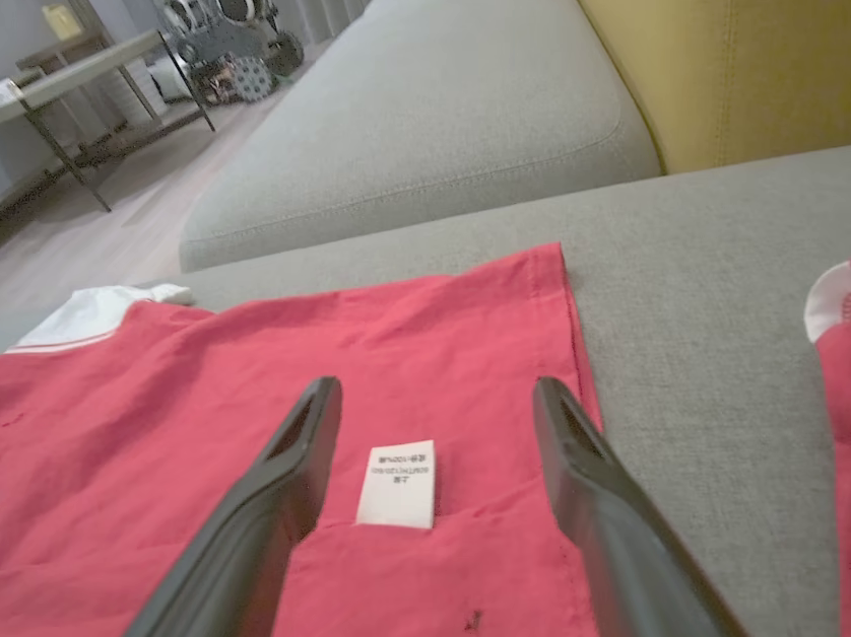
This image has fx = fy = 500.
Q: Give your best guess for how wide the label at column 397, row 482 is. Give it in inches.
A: 1.1 in
